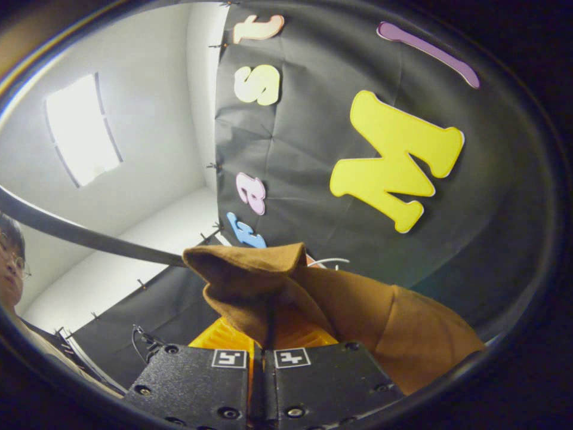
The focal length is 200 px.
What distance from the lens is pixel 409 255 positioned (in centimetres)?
48.9

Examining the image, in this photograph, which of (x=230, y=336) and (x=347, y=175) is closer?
(x=230, y=336)

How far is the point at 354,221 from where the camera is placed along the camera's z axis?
0.587 meters

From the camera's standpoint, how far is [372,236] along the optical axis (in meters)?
0.558

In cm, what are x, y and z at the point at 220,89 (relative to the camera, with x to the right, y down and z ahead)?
(-31.8, -76.1, 76.7)

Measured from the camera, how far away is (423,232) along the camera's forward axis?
43.5cm

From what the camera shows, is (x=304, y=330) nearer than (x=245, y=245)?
Yes

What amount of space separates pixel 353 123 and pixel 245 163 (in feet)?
1.982

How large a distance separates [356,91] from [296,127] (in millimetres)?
270

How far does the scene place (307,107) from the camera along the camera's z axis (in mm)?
537

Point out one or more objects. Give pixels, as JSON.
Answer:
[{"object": "rail", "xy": [80, 236]}]

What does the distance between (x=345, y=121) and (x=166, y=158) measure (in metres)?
2.038

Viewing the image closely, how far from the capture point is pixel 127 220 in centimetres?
170.9

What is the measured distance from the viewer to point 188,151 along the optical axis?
6.375ft

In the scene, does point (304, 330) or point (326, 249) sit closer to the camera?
point (304, 330)

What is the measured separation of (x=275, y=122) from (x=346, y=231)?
1.714 ft

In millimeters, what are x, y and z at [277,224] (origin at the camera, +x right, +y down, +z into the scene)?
(-43, 53, 909)

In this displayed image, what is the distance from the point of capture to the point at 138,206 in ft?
5.778
